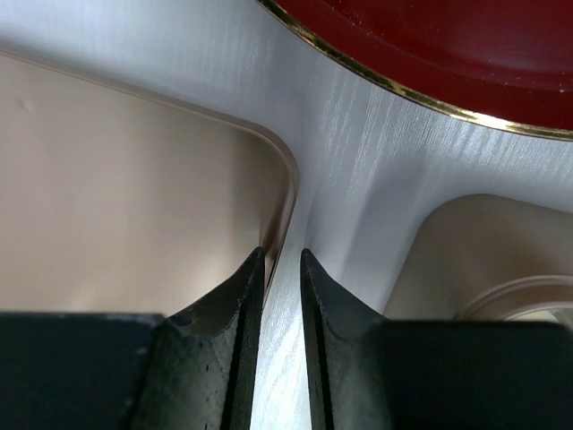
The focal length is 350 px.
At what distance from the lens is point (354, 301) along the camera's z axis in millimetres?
91

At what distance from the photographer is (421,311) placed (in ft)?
0.389

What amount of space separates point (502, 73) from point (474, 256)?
0.057m

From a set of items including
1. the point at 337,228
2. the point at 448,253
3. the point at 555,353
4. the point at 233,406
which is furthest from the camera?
the point at 337,228

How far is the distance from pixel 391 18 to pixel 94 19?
103 millimetres

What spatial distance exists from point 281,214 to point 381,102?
5.8cm

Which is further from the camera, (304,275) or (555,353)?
(304,275)

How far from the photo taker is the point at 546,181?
12.4 centimetres

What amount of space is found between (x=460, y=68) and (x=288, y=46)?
2.19 inches

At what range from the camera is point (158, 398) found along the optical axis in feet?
0.120

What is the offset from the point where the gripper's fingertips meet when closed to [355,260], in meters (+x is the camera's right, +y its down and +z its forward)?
(0.032, 0.002, 0.001)

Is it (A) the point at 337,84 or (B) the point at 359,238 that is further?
(B) the point at 359,238

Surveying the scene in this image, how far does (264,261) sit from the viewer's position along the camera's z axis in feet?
0.478

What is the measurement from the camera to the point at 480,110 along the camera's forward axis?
3.73 inches

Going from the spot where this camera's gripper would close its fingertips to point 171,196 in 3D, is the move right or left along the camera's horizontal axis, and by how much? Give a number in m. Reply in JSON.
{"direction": "left", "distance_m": 0.047}

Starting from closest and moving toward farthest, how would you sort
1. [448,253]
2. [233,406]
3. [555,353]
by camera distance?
[555,353], [233,406], [448,253]

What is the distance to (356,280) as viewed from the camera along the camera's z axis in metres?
0.154

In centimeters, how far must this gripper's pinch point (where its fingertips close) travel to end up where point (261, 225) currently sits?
1.6

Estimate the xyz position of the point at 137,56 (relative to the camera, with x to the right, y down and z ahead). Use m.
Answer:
(-0.055, -0.058, 0.127)

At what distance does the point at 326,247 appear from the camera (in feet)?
0.491

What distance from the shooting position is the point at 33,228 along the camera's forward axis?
16.9 cm

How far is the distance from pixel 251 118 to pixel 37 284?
0.151 metres

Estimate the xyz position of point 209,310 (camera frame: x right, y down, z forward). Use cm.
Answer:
(-1.8, 2.3, 8.2)

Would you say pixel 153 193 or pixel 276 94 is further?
pixel 153 193

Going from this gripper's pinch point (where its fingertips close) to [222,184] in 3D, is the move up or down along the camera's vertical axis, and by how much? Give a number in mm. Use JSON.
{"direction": "up", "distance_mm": 30}

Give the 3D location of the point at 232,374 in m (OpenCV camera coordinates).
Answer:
(-0.010, 0.028, 0.062)

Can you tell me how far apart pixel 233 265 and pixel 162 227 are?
0.119 ft
